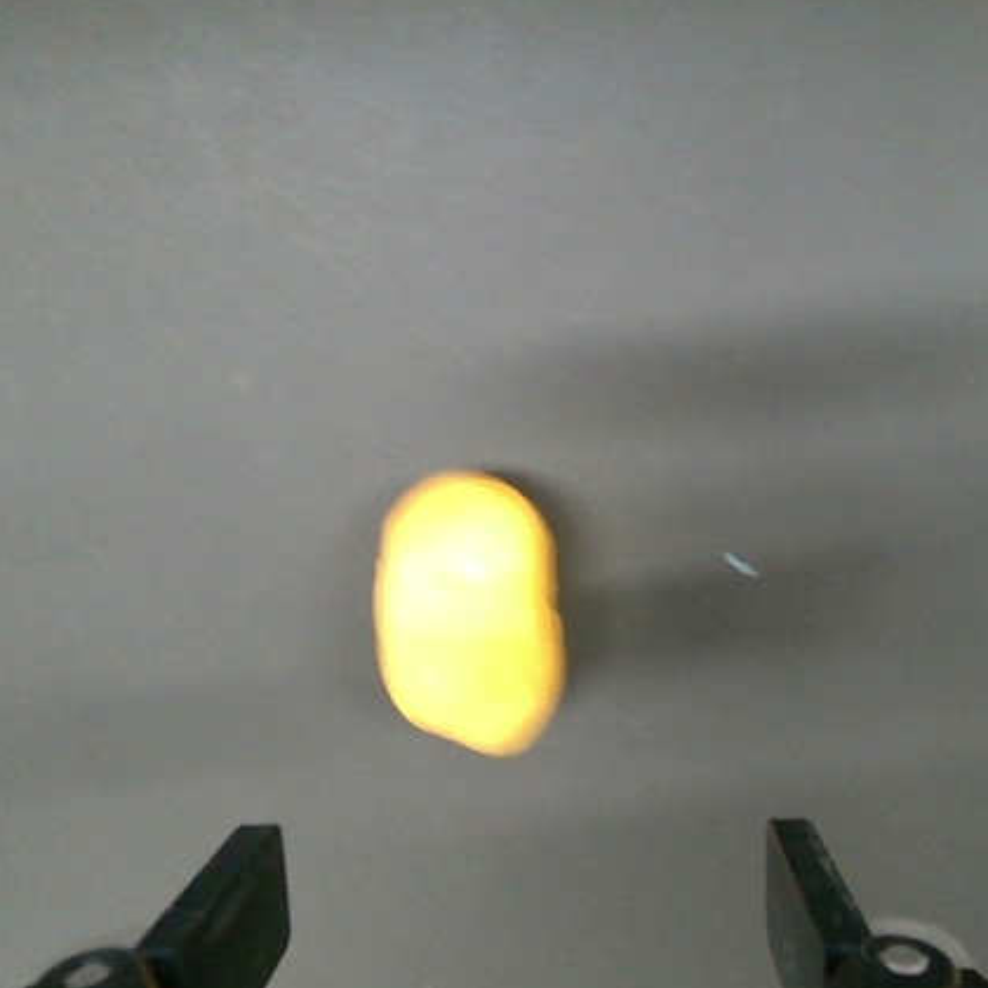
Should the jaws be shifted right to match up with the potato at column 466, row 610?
no
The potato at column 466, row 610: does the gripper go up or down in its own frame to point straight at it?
up
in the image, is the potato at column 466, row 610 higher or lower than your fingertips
higher
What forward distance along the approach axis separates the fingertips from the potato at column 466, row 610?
11.3 cm
